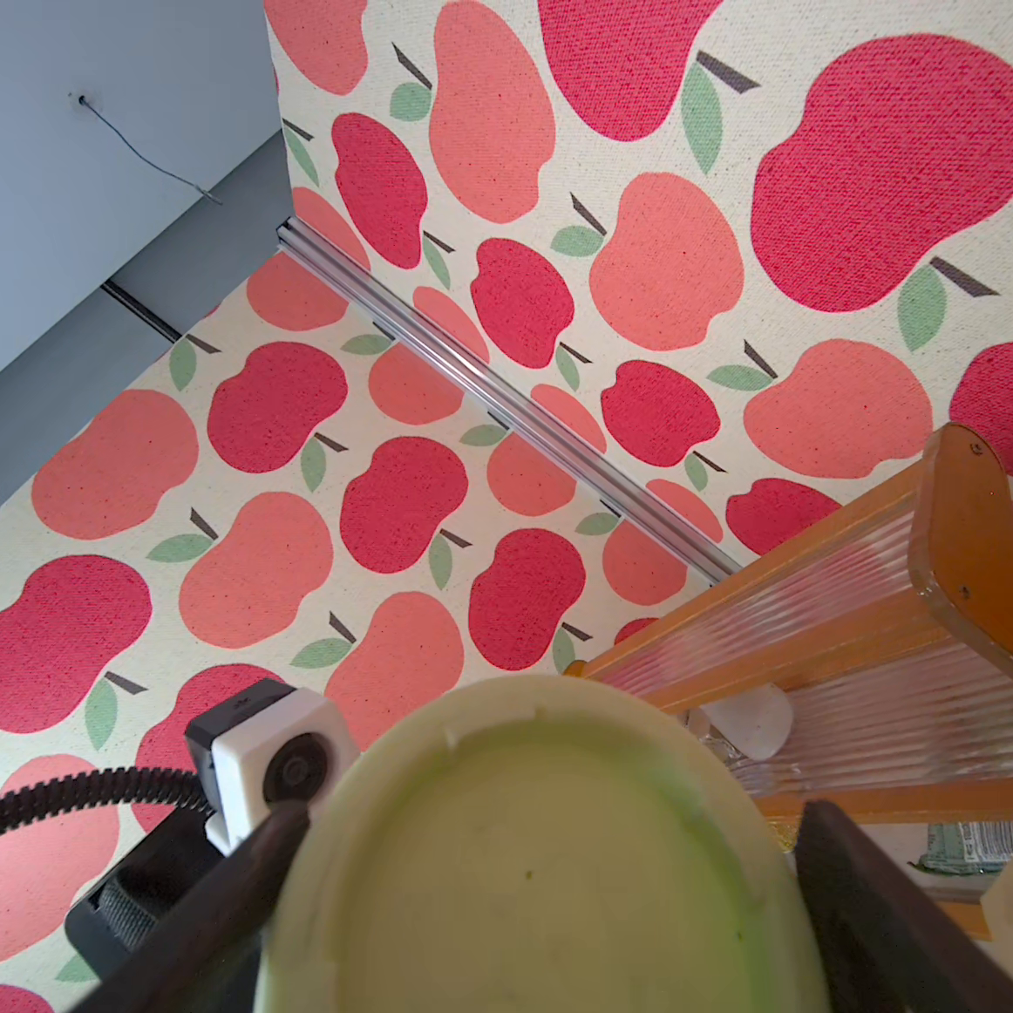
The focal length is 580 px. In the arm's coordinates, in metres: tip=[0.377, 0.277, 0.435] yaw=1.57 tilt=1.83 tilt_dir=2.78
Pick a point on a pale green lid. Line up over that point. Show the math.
Pale green lid: at (540, 880)
Going straight down, the gripper lands at: (551, 838)
Gap right in the picture ≈ -0.003 m
Gap up in the picture ≈ -0.008 m
Picture right, in the arm's axes = (cos(yaw), sin(yaw)) = (cos(1.57), sin(1.57)) = (0.001, 1.000)
Picture up, in the arm's axes = (-sin(yaw), cos(yaw)) = (-1.000, 0.001)
Move = gap right × picture right + gap up × picture up = -0.003 × (0.001, 1.000) + (-0.008) × (-1.000, 0.001) = (0.008, -0.003) m
Target = tip + move = (0.377, 0.277) + (0.008, -0.003) = (0.385, 0.274) m
Length of the move = √(0.008² + (-0.003)²) = 0.009 m
Already lined up (within 0.02 m)? 0.009 < 0.02, so yes
